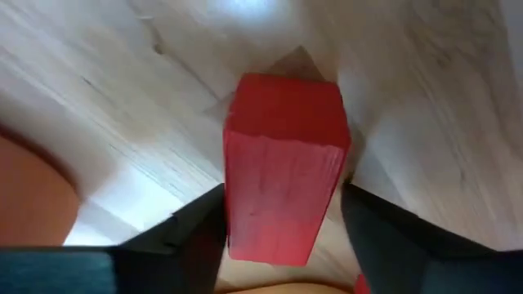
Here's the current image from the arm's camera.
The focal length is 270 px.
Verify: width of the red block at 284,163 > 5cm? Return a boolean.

False

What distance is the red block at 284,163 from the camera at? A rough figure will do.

Approx. 3in.

